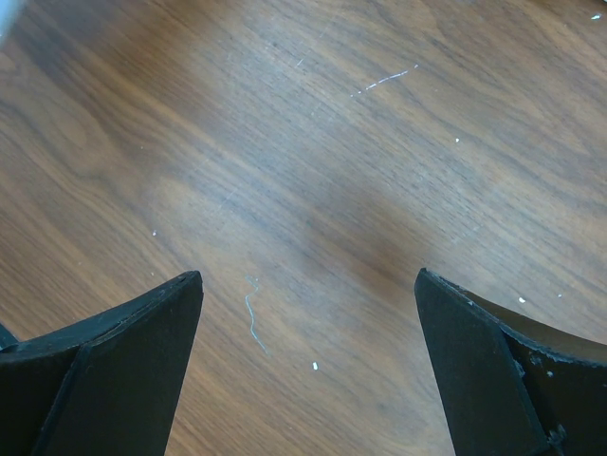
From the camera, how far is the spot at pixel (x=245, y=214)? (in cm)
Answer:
26.1 cm
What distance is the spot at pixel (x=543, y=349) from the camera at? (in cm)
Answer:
7.1 cm
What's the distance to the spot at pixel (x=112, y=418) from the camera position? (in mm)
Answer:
84 mm
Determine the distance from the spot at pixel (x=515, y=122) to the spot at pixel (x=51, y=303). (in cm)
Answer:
36.5 cm
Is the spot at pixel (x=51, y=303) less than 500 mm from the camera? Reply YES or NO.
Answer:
YES
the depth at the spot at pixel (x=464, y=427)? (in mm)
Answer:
104 mm
